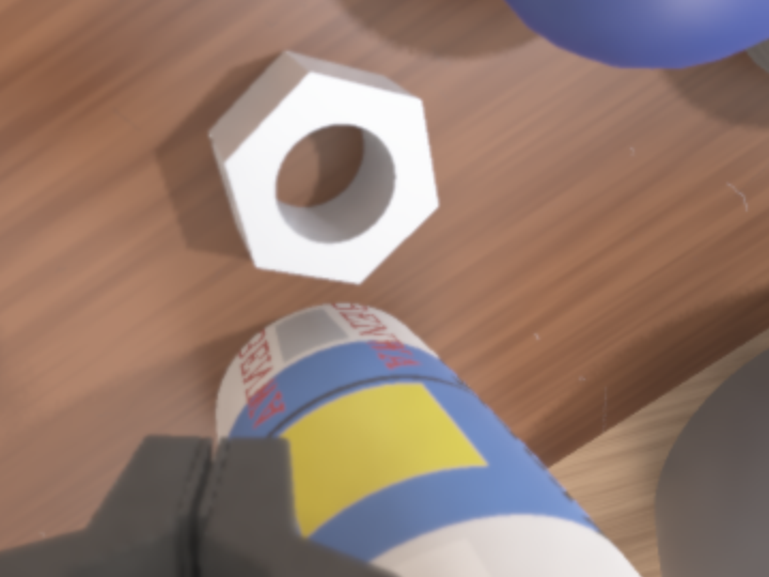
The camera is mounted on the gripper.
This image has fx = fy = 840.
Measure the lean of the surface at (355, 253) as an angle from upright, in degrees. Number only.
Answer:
89
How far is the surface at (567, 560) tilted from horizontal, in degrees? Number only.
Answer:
89
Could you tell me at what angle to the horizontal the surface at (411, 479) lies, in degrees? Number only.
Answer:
88
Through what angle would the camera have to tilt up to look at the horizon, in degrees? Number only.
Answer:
56
